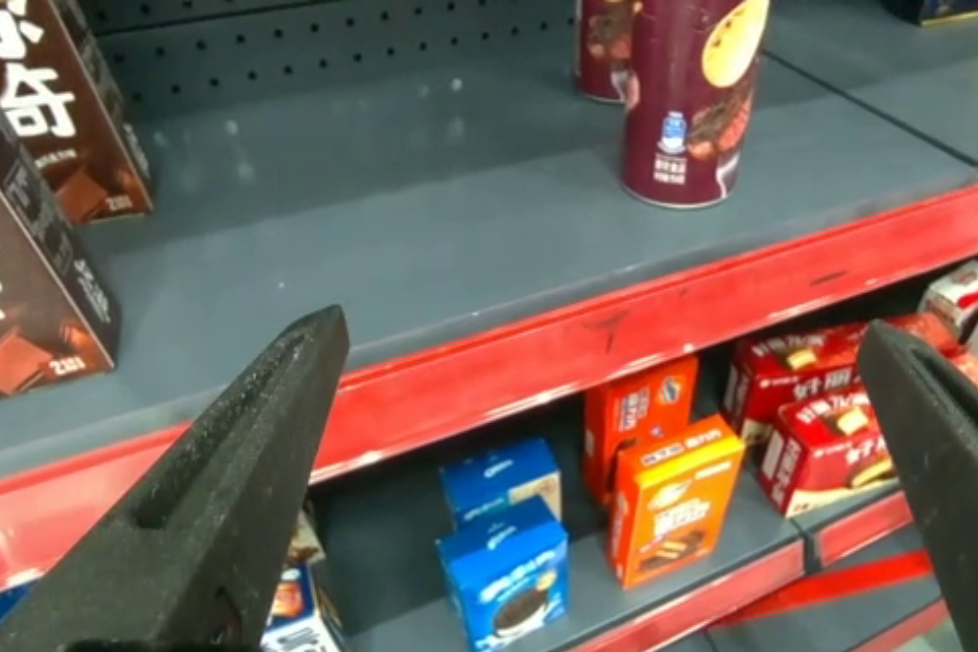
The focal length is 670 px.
Input: Suppose the fingers open to 4 centimeters. Is the dark blue box at pixel (506, 551) narrow enough to slip between them? (Y/N)
Output: N
Input: Tell me the move, in the camera's own directions (left/right, up/down, forward/back), that brings the dark blue box at pixel (506, 551) to where the maroon chips can at pixel (11, 315) is. Roughly is fine.
Output: 16 centimeters to the left; 16 centimeters up; 29 centimeters back
